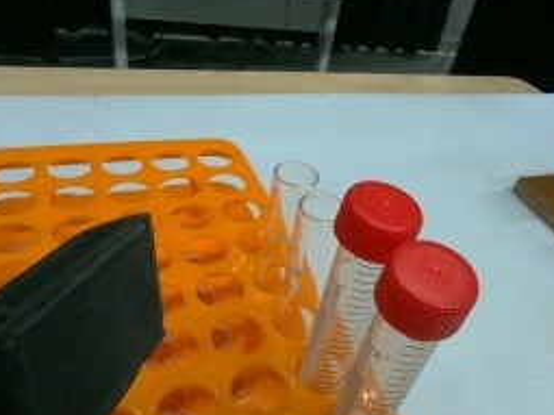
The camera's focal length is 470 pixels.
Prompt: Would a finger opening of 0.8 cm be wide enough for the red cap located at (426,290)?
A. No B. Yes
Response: A

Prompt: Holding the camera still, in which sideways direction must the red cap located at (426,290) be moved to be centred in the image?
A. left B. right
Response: A

